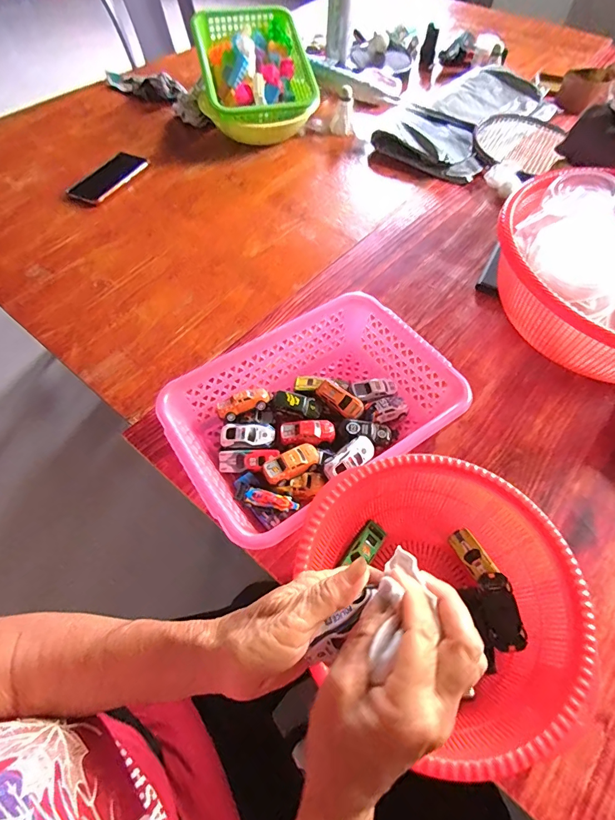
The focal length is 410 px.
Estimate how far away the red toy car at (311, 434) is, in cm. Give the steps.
Endpoints: (279, 433), (335, 432)
Real size ≈ 6.5 cm
Size in pixels = √((335 − 279)² + (433 − 432)²) = 56 px
Distance = focal length × real size ÷ size in pixels = 410 × 6.5 ÷ 56 = 47.6 cm
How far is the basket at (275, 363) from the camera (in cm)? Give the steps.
Endpoints: (198, 494), (423, 338)
Real size ≈ 32.3 cm
Size in pixels = √((423 − 198)² + (494 − 338)²) = 274 px
Distance = focal length × real size ÷ size in pixels = 410 × 32.3 ÷ 274 = 48.3 cm
